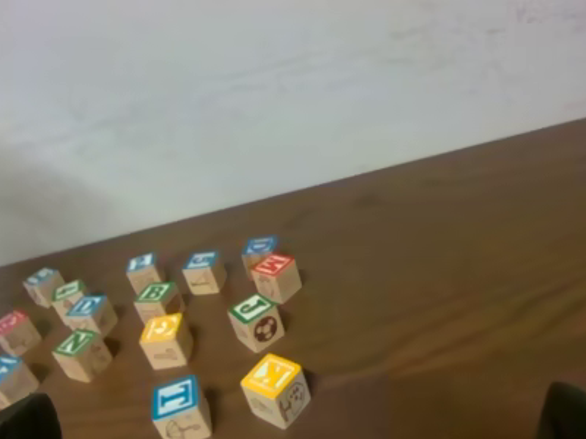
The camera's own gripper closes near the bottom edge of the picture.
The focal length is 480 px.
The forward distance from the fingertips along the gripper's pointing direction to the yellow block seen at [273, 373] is 17.3 centimeters.
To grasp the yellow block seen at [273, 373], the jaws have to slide left.
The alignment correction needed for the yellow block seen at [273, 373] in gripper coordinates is 1.2 centimeters to the left and 11.9 centimeters down.
